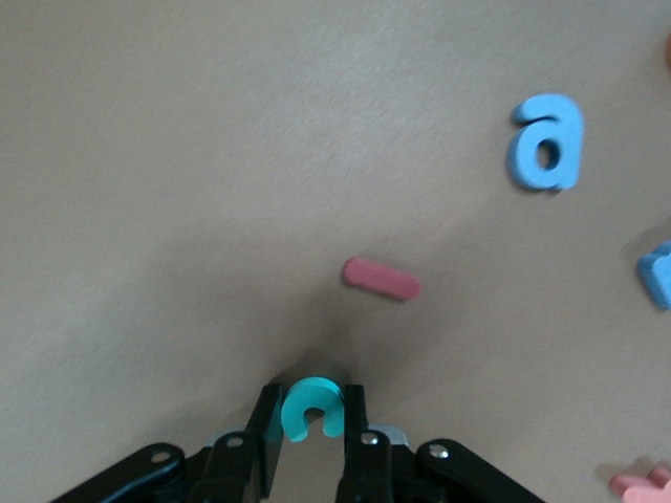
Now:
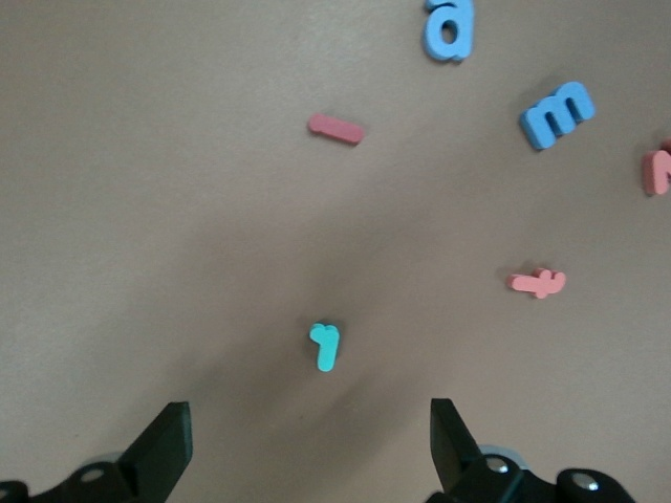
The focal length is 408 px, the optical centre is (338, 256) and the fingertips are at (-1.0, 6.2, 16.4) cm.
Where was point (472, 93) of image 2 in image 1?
[574, 232]
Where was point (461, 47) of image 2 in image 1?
[565, 174]
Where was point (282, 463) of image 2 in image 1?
out of view
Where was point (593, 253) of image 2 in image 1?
out of view
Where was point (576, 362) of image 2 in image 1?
out of view
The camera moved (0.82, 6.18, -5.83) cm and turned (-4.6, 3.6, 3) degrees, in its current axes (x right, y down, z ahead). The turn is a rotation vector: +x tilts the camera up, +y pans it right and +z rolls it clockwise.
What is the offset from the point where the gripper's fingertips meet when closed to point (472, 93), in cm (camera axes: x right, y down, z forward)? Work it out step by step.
Same point in image 1: (574, 232)
Lens distortion: small
Without the rotation = (574, 232) rotated by (4.6, -3.6, -3) degrees = (541, 189)
Parallax in y = 189 - 93 = 96 px
Pixels from centre = 189 - 256 = -67 px
Depth = (focal length * move down - pixels from centre * move ahead) / parallax = (408 * 6.18 - (-67) * (-5.83)) / 96 = (2521.44 - 390.61) / 96 = 2130.83 / 96 = 22.2 cm
Right of the camera = (x - centre x) * depth / focal length = (472 - 338) * 22.2 / 408 = 7.3 cm
Down from the camera = (y - centre y) * depth / focal length = (93 - 256) * 22.2 / 408 = -8.9 cm
Offset = (right, down, depth) - fingertips = (7.3, -8.9, 22.2) - (-1.0, 6.2, 16.4) = (8.3, -15.1, 5.8) cm
Between the fingers? no
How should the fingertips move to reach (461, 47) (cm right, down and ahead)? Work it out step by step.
Same point in image 1: (565, 174)
Lens distortion: small
Without the rotation = (565, 174) rotated by (4.6, -3.6, -3) degrees = (531, 131)
Parallax in y = 131 - 47 = 84 px
Pixels from centre = 131 - 256 = -125 px
Depth = (focal length * move down - pixels from centre * move ahead) / parallax = (408 * 6.18 - (-125) * (-5.83)) / 84 = (2521.44 - 728.75) / 84 = 1792.69 / 84 = 21.3 cm
Right of the camera = (x - centre x) * depth / focal length = (461 - 338) * 21.3 / 408 = 6.4 cm
Down from the camera = (y - centre y) * depth / focal length = (47 - 256) * 21.3 / 408 = -10.9 cm
Offset = (right, down, depth) - fingertips = (6.4, -10.9, 21.3) - (-1.0, 6.2, 16.4) = (7.4, -17.1, 4.9) cm
Between the fingers? no
